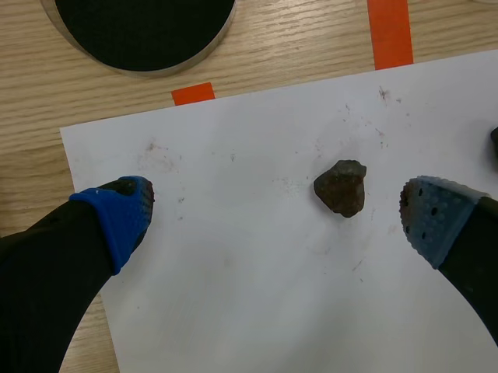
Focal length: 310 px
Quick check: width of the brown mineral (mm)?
24mm wide.
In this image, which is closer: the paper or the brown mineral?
Looks like the brown mineral.
